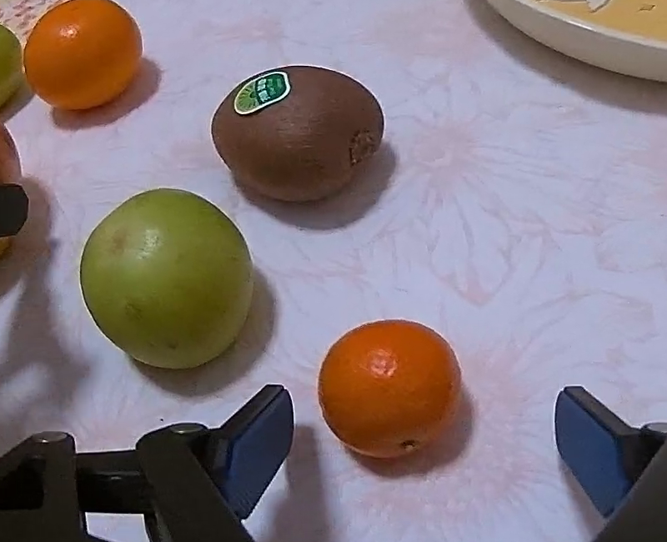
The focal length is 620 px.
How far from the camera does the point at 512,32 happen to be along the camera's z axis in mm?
274

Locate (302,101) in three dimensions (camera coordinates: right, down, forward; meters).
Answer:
(-0.011, -0.055, 0.200)

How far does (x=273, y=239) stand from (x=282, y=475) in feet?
0.28

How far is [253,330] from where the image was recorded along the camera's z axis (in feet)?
0.65

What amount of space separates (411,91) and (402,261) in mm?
89

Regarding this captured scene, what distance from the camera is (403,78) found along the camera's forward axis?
261 millimetres

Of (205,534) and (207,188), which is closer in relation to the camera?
(205,534)

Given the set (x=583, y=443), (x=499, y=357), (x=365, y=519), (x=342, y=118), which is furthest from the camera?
(x=342, y=118)

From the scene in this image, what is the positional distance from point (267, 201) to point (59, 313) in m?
0.09

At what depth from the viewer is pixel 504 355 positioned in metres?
0.18

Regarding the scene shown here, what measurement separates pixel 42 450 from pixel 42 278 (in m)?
0.15

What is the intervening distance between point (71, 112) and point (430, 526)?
0.25 metres

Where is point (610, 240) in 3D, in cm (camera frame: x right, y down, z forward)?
(9.5, -1.0, 19.9)

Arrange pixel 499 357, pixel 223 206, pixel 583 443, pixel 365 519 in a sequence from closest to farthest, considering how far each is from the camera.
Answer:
1. pixel 583 443
2. pixel 365 519
3. pixel 499 357
4. pixel 223 206

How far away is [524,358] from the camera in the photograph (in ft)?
0.59

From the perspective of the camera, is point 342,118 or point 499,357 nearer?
point 499,357

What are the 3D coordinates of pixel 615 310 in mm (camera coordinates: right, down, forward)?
(89, 13, 183)

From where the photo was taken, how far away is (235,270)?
0.18 m

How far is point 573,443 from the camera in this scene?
0.12 metres

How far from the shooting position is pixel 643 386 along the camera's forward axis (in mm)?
167

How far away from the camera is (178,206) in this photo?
6.79 inches

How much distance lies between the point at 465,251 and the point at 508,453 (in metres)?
0.07
